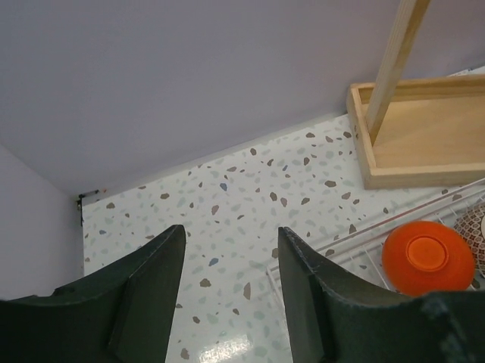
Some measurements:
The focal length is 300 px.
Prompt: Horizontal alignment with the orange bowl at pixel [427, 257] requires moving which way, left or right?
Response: I'm going with right.

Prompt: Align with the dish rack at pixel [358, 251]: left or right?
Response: Right, no doubt.

